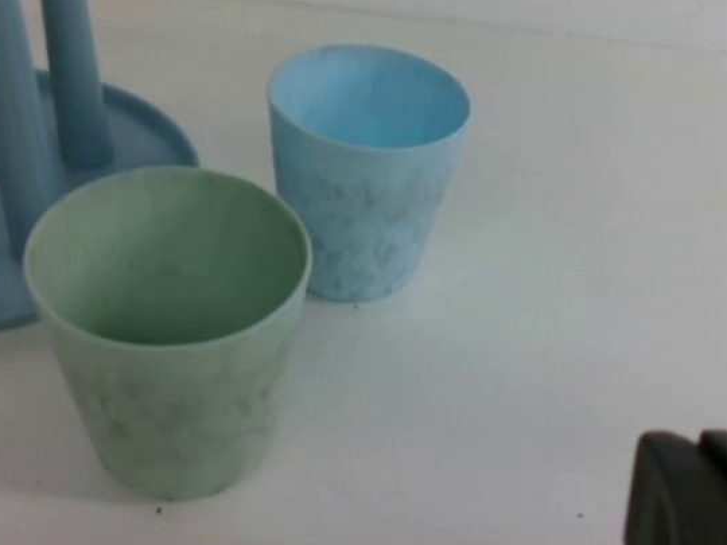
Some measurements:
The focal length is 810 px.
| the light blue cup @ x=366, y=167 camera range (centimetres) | 28.7 |
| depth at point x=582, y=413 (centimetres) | 31.6 |
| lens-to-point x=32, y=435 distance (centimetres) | 28.3 |
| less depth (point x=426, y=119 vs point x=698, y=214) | point x=426, y=119 |
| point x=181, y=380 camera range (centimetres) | 21.2 |
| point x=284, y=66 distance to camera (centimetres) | 32.0 |
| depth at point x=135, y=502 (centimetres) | 26.8 |
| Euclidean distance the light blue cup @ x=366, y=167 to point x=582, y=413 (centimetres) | 12.7 |
